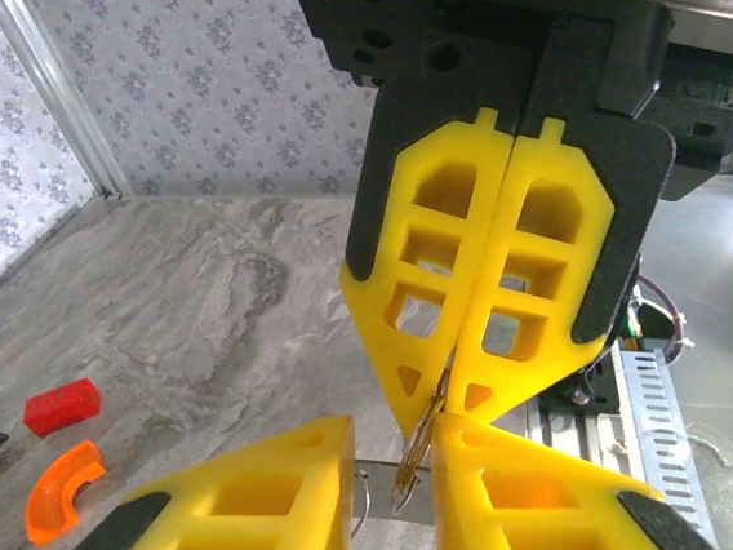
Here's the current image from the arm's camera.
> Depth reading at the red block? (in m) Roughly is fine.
0.50
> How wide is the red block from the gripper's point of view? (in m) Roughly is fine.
0.04
